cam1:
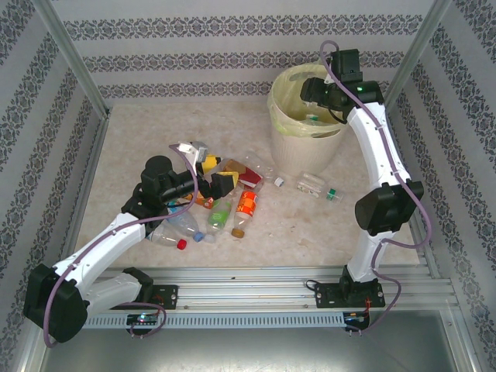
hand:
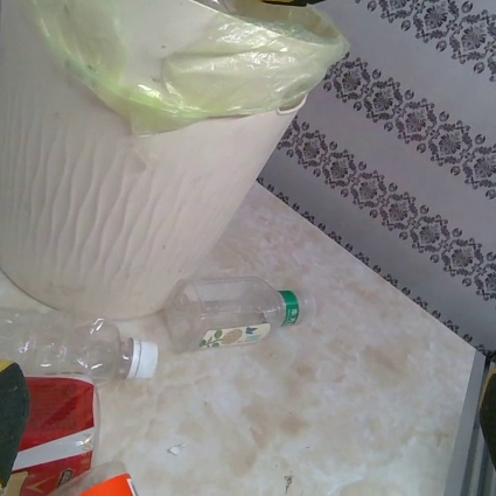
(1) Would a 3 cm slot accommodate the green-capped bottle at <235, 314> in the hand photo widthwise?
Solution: no
